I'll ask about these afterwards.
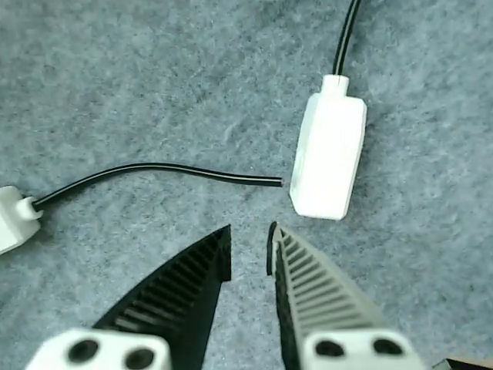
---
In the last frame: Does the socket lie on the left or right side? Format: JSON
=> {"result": "right"}
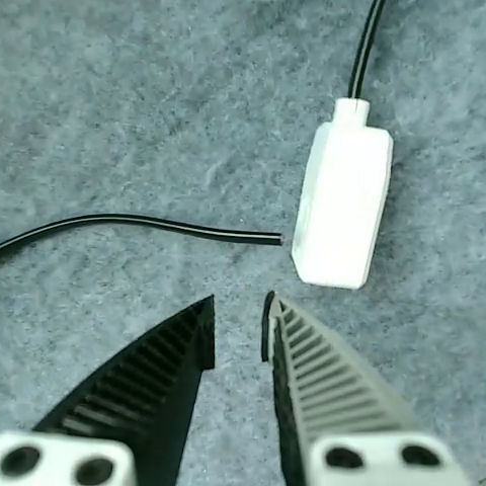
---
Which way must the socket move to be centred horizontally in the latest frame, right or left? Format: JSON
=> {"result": "left"}
